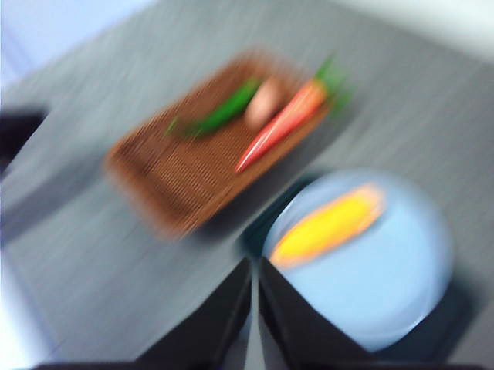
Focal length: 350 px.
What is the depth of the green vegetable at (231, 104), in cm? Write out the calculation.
True span ≈ 14.4 cm
Edges: (190, 136), (260, 83)
Span in the image = √((260 − 190)² + (136 − 83)²) = 88 px
Distance = focal length × true span ÷ span in the image = 350 × 14.4 ÷ 88 = 57.3 cm
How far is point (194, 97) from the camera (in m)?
0.55
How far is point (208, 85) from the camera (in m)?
0.56
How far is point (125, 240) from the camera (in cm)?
48.2
